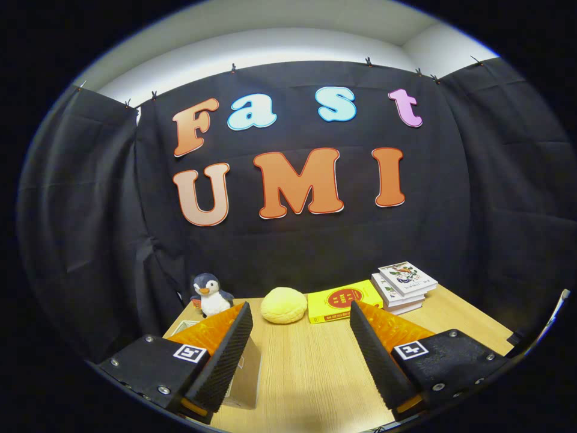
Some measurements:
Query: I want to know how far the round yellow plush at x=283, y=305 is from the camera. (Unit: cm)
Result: Approx. 61 cm
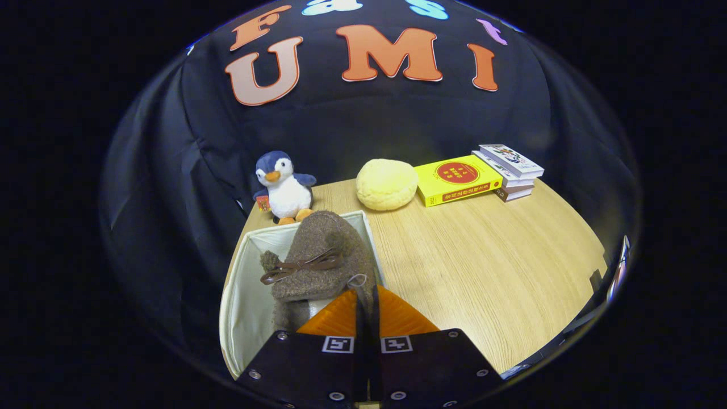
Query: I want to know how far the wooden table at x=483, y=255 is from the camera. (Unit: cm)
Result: Approx. 34 cm
